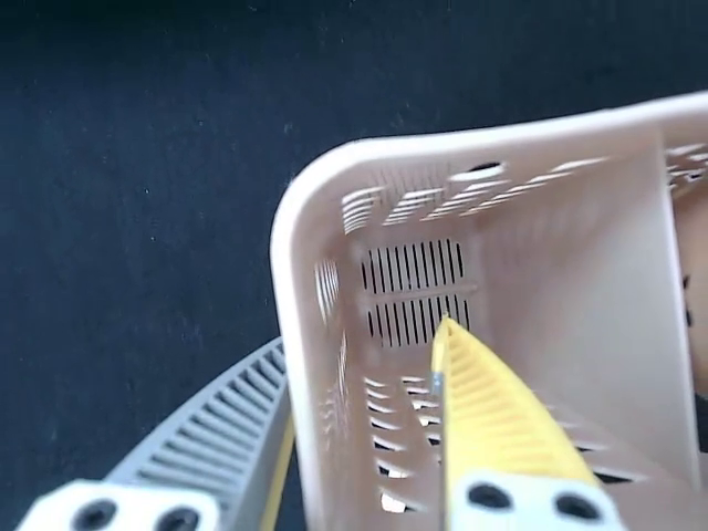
Q1. State how much farther from the camera the spot at pixel (451, 301) is than the spot at pixel (268, 389). Report lengths in centimetres. A rough figure will do.
A1. 12 cm.

Q2. What's the z-distance of the spot at pixel (551, 75) from the camera? Report lengths in centimetres. A rough figure will do.
A2. 22 cm.

Q3. Camera-to-spot at pixel (471, 251) range? Report lengths in centimetres. A rough figure will do.
A3. 22 cm.

Q4. From this vantage point, how far off is the spot at pixel (152, 248)? Report lengths in centimetres. A rough figure will do.
A4. 22 cm.

Q5. How far does the spot at pixel (451, 301) sit from the spot at pixel (156, 220)? Report lengths in centimetres. A rough figure will do.
A5. 13 cm.

